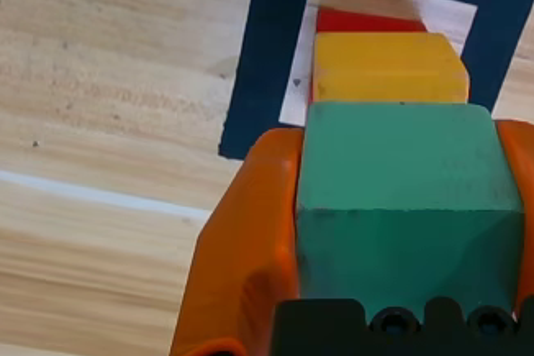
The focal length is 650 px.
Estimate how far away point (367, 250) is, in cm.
11.7
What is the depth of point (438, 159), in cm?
12.3
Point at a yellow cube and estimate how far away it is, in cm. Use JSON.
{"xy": [357, 66], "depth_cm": 16.0}
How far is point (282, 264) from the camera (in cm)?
10.1
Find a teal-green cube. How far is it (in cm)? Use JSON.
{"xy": [410, 210], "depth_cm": 11.2}
